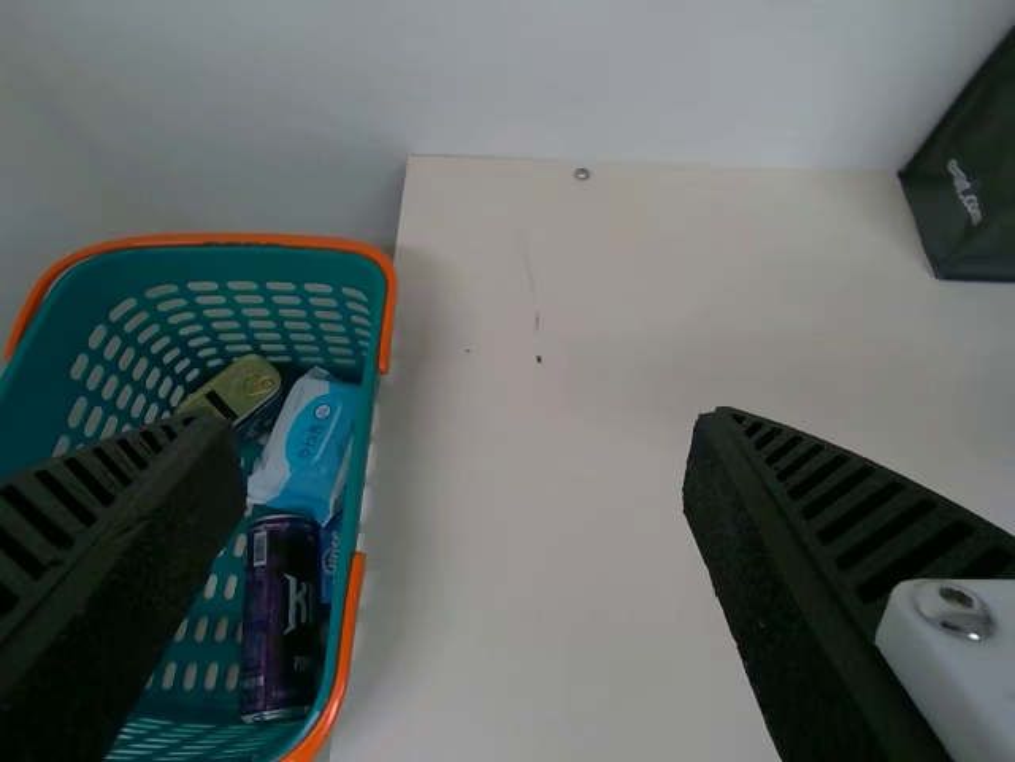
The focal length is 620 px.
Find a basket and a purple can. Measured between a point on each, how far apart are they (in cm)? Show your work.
Basket: at (386, 318), depth ≈ 44.0 cm
Purple can: at (281, 611), depth ≈ 48.6 cm
Offset in the image plane ≈ 24.6 cm
Depth offset = 48.6 - 44.0 = 4.6 cm
Straight-line distance = √(offset in the image plane² + depth offset²) = √(24.6² + 4.6²) = 25.0 cm
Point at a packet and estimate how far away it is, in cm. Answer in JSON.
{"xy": [308, 445], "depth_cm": 55.7}
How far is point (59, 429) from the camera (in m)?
0.455
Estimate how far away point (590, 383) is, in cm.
49.2
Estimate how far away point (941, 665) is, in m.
0.057
